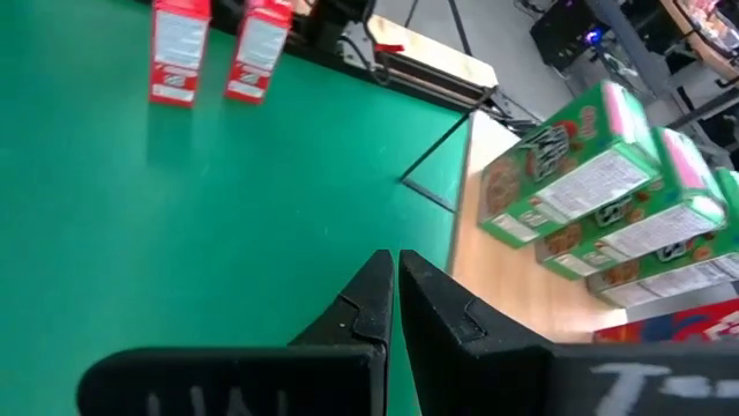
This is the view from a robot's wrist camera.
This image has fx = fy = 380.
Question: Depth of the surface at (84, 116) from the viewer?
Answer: 347mm

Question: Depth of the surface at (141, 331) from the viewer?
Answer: 290mm

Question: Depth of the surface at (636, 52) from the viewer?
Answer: 2831mm

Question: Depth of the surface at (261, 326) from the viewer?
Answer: 334mm

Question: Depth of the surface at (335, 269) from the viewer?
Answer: 395mm

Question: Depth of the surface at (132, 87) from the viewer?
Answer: 383mm

